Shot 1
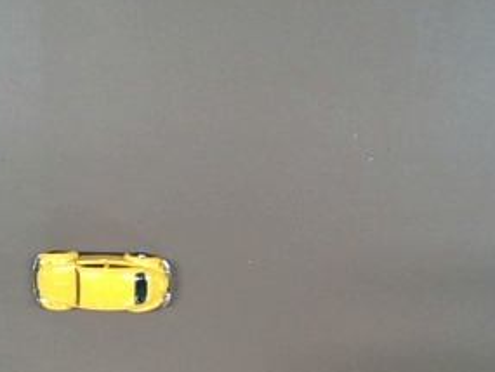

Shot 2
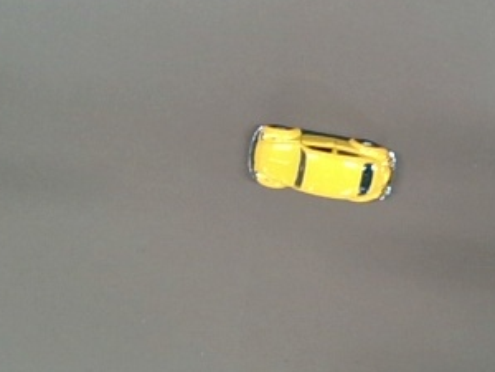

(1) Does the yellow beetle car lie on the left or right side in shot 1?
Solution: left
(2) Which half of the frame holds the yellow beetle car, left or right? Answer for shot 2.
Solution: right
